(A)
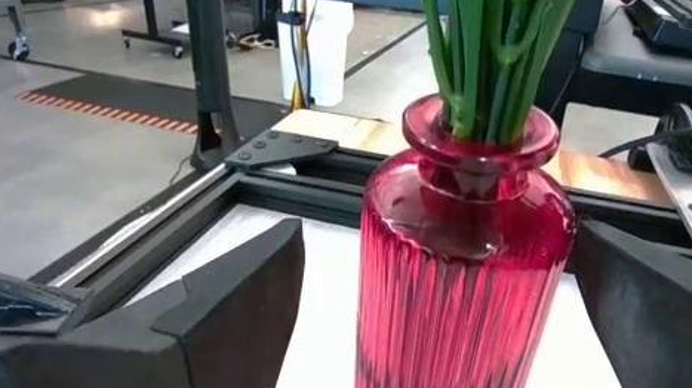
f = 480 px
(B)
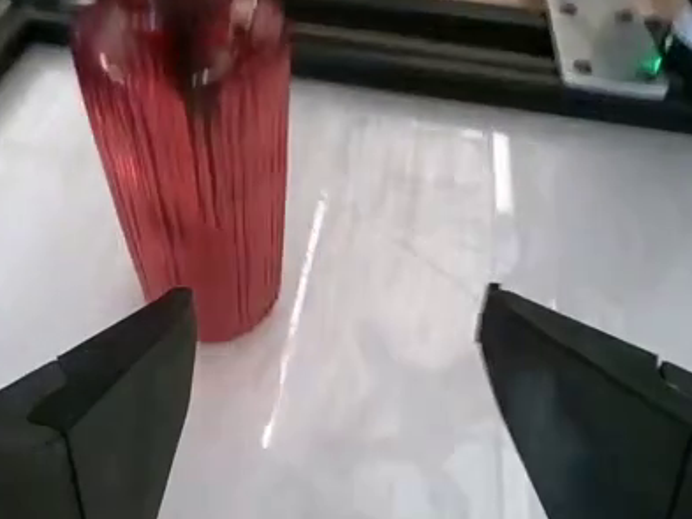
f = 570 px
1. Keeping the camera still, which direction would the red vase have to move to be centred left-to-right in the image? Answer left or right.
right
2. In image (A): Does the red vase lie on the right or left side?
right
